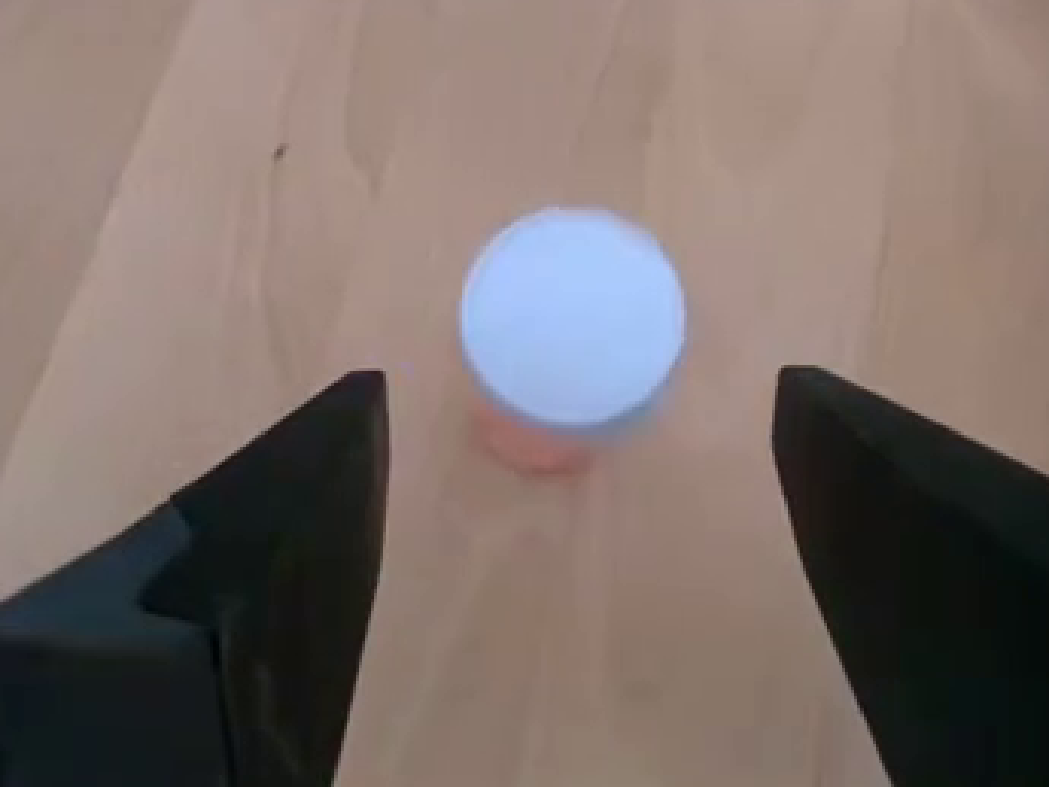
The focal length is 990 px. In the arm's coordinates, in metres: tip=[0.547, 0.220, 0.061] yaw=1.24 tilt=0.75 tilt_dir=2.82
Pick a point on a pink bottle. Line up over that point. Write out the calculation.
Pink bottle: at (573, 332)
Where the gripper would land: (598, 420)
Gap right in the picture ≈ -0.003 m
Gap up in the picture ≈ 0.009 m
Picture right, in the arm's axes = (cos(yaw), sin(yaw)) = (cos(1.24), sin(1.24)) = (0.325, 0.946)
Picture up, in the arm's axes = (-sin(yaw), cos(yaw)) = (-0.946, 0.325)
Move = gap right * picture right + gap up * picture up = -0.003 * (0.325, 0.946) + 0.009 * (-0.946, 0.325) = (-0.009, 0.000) m
Target = tip + move = (0.547, 0.220) + (-0.009, 0.000) = (0.538, 0.220) m
Distance to move = sqrt((-0.009)^2 + 0.000^2) = 0.009 m
Lined up to begin with (within 0.02 m)? 0.009 < 0.02, so yes
